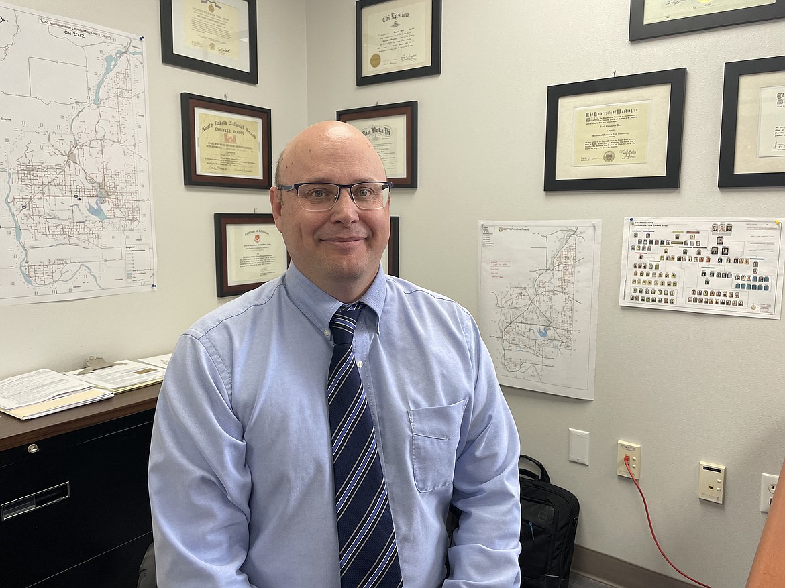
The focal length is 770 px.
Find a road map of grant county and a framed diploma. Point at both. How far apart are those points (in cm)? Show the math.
Road map of grant county: at (541, 304), depth ≈ 243.9 cm
Framed diploma: at (615, 133), depth ≈ 226.9 cm
Offset in the image plane ≈ 54.3 cm
Depth offset = 243.9 − 226.9 = 17.0 cm
Straight-line distance = √(offset in the image plane² + depth offset²) = √(54.3² + 17.0²) = 56.9 cm
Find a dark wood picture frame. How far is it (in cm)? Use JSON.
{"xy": [612, 86], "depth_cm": 225.7}
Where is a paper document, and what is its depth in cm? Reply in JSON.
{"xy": [123, 375], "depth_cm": 219.3}
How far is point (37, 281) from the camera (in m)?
2.15
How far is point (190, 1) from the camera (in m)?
2.48
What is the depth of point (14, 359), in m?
2.13
